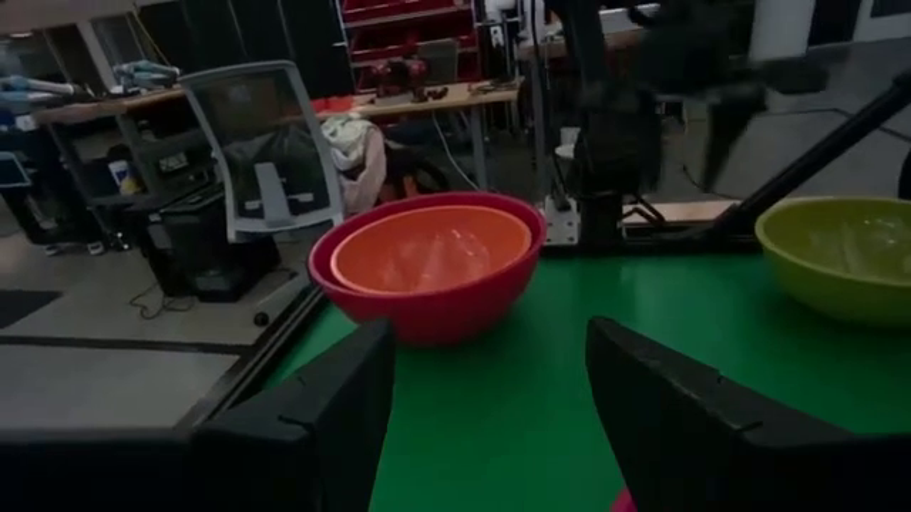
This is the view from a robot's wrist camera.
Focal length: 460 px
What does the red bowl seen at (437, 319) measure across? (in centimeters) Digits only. 22.3
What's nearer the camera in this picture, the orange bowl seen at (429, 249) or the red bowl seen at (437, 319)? red bowl
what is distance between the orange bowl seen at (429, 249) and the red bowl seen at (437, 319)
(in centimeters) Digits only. 18.8
